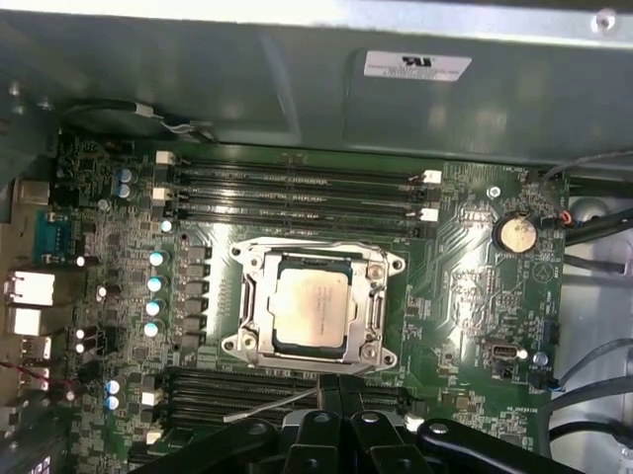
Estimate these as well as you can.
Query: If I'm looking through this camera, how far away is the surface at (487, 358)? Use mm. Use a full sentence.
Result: Along the camera's viewing axis, the surface at (487, 358) is 230 millimeters out.
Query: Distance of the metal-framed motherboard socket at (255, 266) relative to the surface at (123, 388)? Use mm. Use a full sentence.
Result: The direct distance between the surface at (123, 388) and the metal-framed motherboard socket at (255, 266) works out to 112 millimeters.
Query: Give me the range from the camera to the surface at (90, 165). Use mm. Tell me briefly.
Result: The camera depth at the surface at (90, 165) is 237 millimeters.
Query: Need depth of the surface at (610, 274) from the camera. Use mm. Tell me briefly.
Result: The camera depth at the surface at (610, 274) is 242 millimeters.
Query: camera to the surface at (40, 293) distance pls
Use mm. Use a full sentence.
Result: From the viewpoint of this photo, the surface at (40, 293) is 208 millimeters away.
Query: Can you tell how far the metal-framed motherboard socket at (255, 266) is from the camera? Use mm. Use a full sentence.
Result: Seen from the camera, the metal-framed motherboard socket at (255, 266) lies at a depth of 228 millimeters.
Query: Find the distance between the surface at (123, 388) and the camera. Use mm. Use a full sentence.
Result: Measured from the camera, the surface at (123, 388) is 236 millimeters away.
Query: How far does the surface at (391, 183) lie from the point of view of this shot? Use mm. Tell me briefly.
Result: The camera depth at the surface at (391, 183) is 229 millimeters.
